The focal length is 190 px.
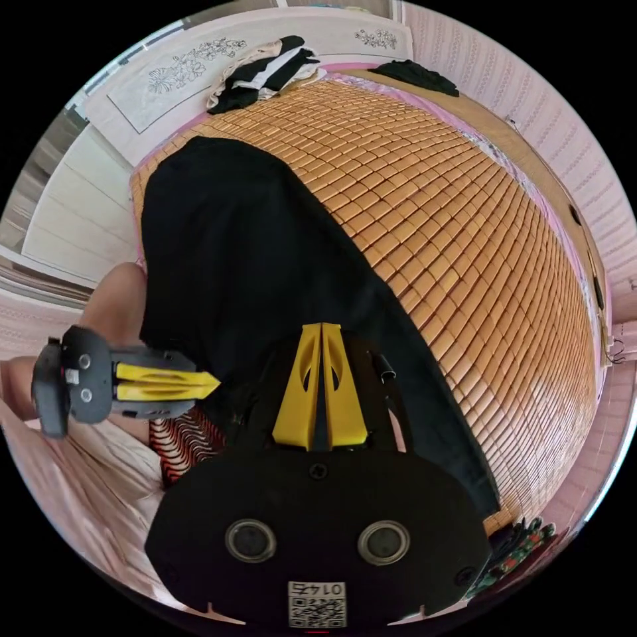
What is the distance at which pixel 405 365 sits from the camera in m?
0.207

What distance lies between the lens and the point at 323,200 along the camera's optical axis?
9.52 inches

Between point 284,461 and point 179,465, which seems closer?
point 284,461

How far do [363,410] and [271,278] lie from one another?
7.66 inches

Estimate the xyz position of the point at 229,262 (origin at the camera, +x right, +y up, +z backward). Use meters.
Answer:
(-0.121, 0.084, -0.225)

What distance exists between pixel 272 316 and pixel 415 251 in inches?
8.32

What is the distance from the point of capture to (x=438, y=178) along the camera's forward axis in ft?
0.798

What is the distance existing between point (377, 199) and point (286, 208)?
13.8 cm

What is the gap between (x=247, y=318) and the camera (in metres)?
0.218

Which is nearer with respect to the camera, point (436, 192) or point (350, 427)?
point (350, 427)

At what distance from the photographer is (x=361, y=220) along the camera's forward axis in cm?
23.6

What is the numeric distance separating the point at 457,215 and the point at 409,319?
0.220 m

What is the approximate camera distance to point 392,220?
0.236 meters

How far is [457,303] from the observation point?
22.0 cm

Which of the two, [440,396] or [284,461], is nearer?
[284,461]

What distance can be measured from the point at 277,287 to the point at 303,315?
4.7cm

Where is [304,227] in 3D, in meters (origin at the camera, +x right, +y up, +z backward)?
(-0.022, 0.129, -0.227)

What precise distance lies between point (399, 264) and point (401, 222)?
7.3cm

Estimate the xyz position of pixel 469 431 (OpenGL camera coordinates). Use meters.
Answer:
(0.217, -0.154, -0.194)

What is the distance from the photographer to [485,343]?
213mm

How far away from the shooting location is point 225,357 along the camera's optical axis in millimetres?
216
